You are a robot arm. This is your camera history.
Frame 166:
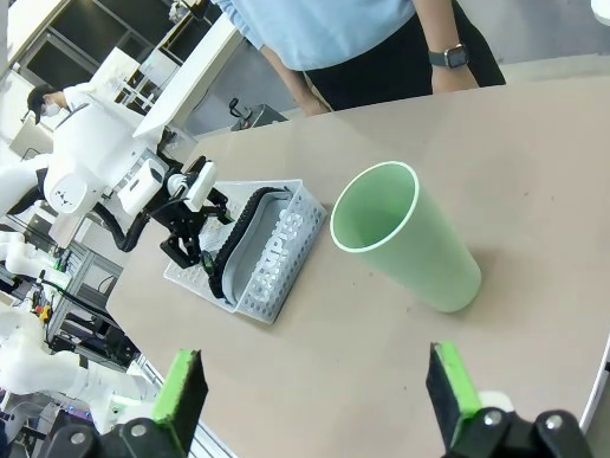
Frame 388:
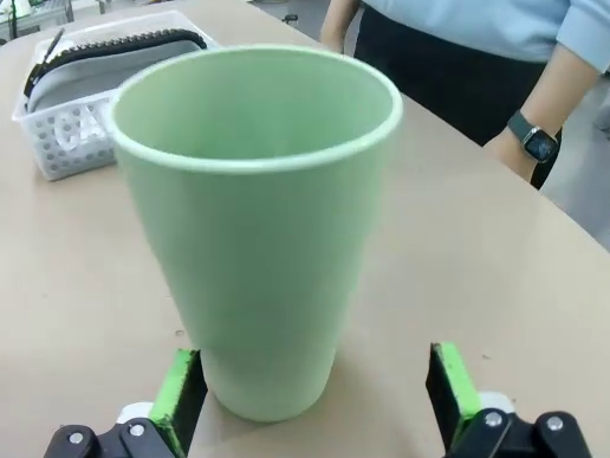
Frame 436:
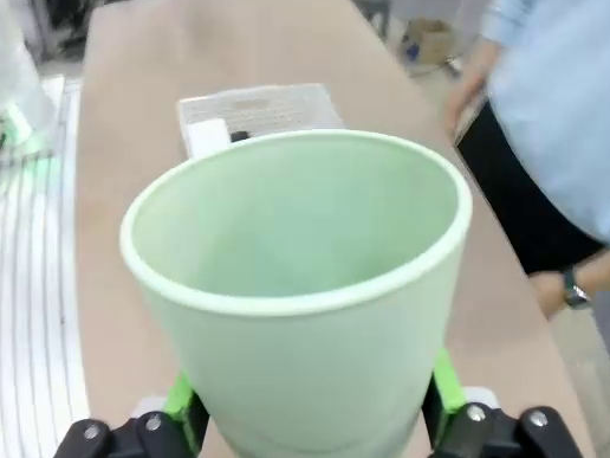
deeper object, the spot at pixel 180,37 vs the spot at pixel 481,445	the spot at pixel 180,37
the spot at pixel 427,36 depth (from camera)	207 cm
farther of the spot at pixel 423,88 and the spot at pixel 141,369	the spot at pixel 423,88
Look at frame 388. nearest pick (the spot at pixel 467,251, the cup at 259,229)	the cup at 259,229
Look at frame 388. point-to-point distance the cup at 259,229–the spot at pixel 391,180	28 cm
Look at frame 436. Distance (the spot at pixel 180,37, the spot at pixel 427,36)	173 cm
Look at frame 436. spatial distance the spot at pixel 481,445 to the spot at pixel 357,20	90 cm
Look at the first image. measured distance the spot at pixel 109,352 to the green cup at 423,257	270 cm
